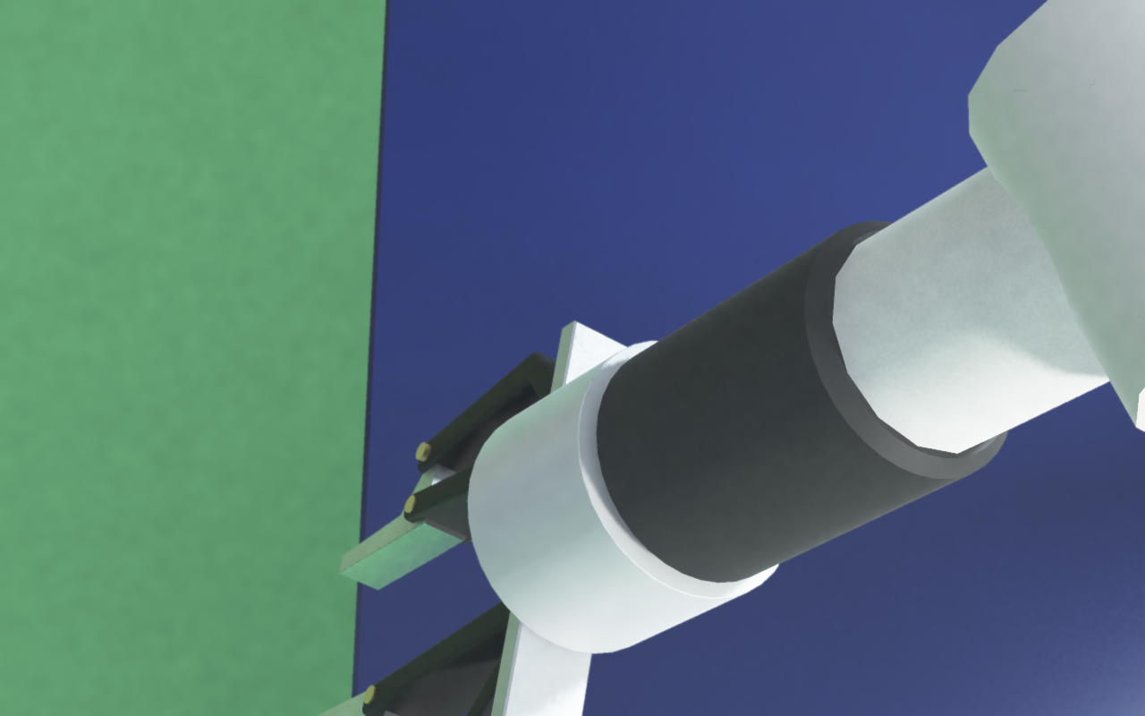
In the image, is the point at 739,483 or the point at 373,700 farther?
the point at 373,700

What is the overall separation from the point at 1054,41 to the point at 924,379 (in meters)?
0.068

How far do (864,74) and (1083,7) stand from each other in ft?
1.752

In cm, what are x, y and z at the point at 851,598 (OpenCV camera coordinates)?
(9.2, 7.9, 82.5)

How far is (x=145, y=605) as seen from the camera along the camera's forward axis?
4.892 feet

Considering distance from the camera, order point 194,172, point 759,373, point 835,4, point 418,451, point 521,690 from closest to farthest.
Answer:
point 759,373 → point 521,690 → point 418,451 → point 835,4 → point 194,172

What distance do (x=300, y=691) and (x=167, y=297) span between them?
11.29 inches

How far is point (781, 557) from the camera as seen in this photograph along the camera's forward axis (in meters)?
0.499

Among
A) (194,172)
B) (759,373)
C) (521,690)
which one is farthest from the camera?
(194,172)

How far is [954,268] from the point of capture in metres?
0.431

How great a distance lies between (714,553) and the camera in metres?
0.497

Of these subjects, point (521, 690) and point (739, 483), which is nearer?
point (739, 483)

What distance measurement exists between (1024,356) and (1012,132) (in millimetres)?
40

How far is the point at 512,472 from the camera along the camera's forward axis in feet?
1.727

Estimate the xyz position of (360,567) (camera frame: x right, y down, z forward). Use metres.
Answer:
(-0.054, 0.053, 0.636)

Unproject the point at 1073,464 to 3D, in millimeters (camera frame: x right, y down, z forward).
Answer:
(171, 37, 854)

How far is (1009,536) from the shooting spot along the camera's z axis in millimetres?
839

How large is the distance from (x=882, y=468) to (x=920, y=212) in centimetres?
4.7

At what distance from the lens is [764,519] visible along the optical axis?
0.482 meters

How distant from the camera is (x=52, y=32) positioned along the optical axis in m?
1.701

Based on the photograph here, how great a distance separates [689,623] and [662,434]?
1.112 ft

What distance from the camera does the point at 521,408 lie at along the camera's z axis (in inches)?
23.49

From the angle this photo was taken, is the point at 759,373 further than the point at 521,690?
No
